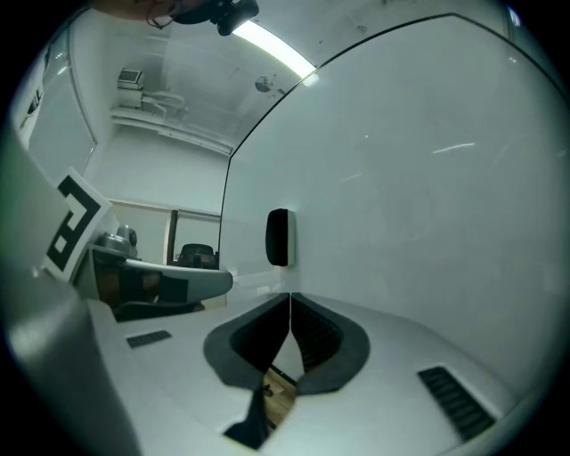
[request] what depth is the spot at (268, 249) at
Use inches. Round it. Answer in a sentence.
[reply] The image puts the spot at (268, 249) at a depth of 10 inches.
[request] Looking at this photo, what's the depth of the spot at (287, 248)? Use inches. Round it. Answer in a sentence.
[reply] The camera sees the spot at (287, 248) at a depth of 9 inches.
[request] The spot at (238, 252) or the spot at (174, 230): which one is farther away from the camera? Answer in a sentence.
[reply] Of the spot at (238, 252) and the spot at (174, 230), the one sitting further away is the spot at (174, 230).
